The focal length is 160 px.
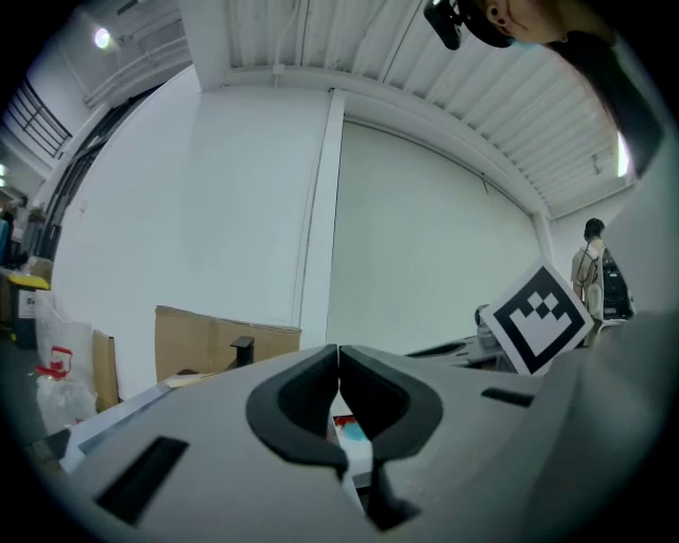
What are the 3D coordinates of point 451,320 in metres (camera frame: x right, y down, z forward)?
(0.784, 0.359, 0.958)

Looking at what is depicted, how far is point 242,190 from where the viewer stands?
61.3cm

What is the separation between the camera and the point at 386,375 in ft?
0.215

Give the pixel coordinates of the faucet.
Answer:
(244, 349)

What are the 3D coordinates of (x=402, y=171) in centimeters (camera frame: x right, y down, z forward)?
(51.1, -79.2, 112.0)

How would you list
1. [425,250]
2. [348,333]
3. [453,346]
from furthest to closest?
[425,250], [348,333], [453,346]

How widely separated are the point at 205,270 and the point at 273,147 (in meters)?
0.694

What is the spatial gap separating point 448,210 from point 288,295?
138.4 centimetres

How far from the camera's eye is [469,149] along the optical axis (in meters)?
1.213

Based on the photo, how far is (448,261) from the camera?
3.410 feet

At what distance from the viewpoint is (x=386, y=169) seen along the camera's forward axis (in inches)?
42.70

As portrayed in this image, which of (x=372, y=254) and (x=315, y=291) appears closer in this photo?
(x=315, y=291)

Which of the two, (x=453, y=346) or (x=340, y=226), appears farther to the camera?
(x=340, y=226)

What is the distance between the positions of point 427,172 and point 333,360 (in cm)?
163.7

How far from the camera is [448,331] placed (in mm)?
937

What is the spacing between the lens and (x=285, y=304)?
56.2cm

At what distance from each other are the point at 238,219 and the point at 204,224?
0.157 m

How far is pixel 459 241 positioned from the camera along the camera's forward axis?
3.658 feet
